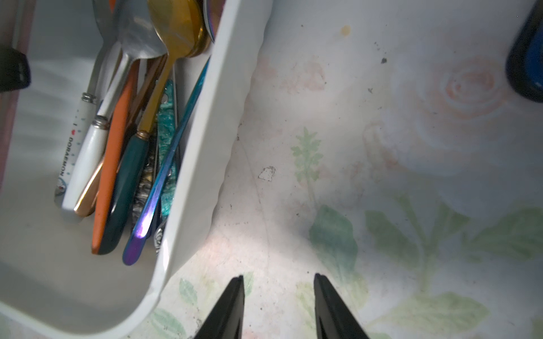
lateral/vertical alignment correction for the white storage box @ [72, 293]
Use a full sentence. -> Aiming the tool tip at the white storage box @ [72, 293] without moving forward requires 4.3 inches left and 0.5 inches down.
